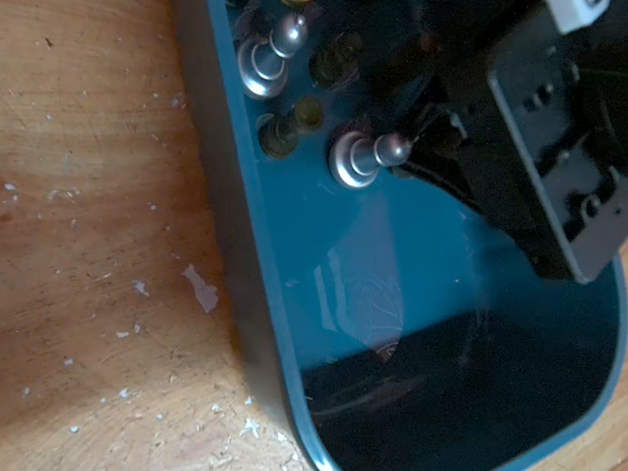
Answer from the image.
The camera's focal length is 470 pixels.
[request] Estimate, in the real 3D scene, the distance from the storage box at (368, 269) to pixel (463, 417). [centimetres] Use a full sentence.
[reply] From the storage box at (368, 269) to pixel (463, 417) it is 7.3 cm.
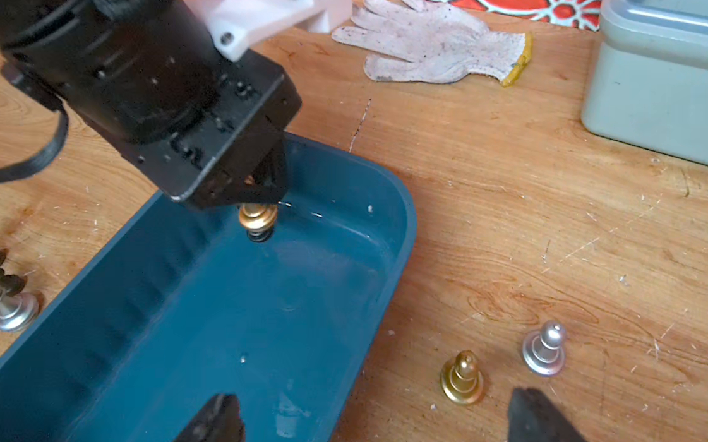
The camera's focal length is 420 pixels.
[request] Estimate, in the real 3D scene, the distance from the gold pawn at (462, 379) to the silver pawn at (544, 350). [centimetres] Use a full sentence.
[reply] From the gold pawn at (462, 379) to the silver pawn at (544, 350) it is 5.3 cm.
